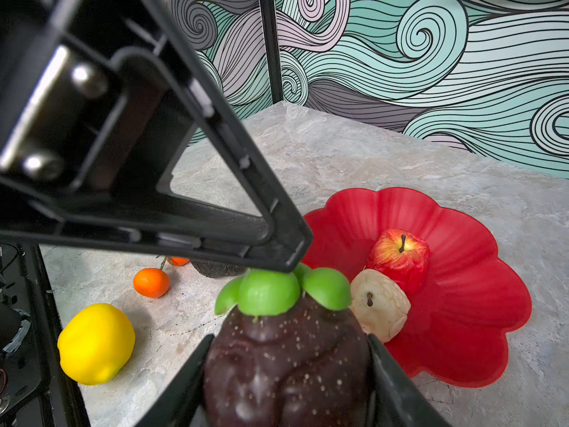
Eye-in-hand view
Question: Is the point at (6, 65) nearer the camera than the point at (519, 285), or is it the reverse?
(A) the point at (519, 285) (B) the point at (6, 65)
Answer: B

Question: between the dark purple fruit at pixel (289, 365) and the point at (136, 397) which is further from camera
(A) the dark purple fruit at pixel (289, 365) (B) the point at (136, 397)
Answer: B

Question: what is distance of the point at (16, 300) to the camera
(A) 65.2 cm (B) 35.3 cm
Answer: B

